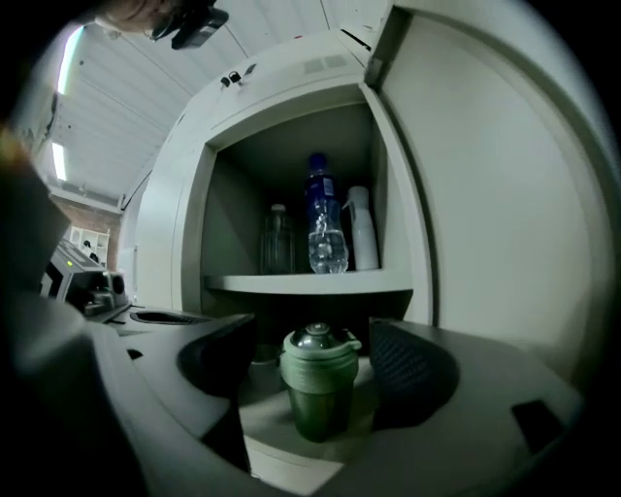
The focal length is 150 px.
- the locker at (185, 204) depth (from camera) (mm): 162
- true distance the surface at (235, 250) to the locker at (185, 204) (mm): 136
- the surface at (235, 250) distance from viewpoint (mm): 279
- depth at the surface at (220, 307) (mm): 227
